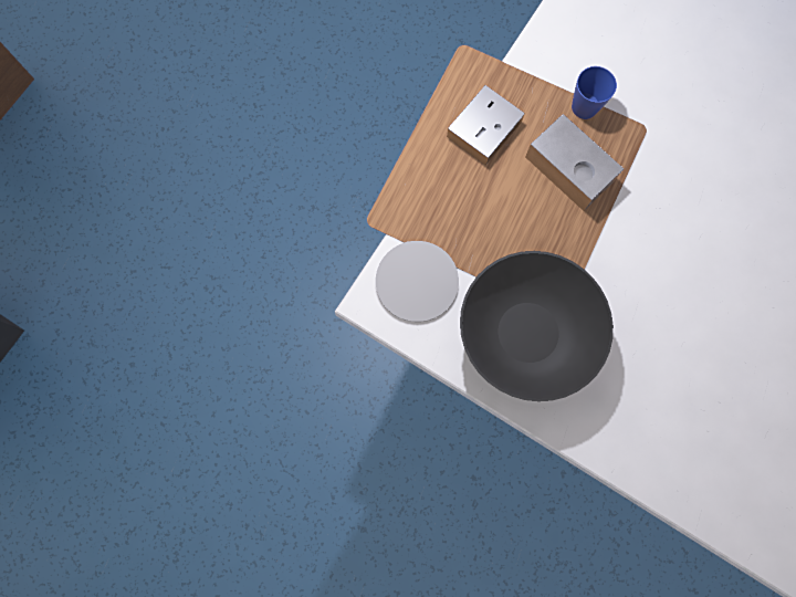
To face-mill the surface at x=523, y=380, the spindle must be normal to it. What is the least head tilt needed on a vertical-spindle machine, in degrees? 44
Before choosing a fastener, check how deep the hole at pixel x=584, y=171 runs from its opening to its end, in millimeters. 10
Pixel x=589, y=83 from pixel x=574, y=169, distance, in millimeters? 124
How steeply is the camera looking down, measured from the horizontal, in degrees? 77
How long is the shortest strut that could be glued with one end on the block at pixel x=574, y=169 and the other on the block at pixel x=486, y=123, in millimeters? 33
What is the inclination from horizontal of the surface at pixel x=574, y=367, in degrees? 49
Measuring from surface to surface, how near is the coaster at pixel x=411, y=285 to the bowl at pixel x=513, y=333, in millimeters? 34
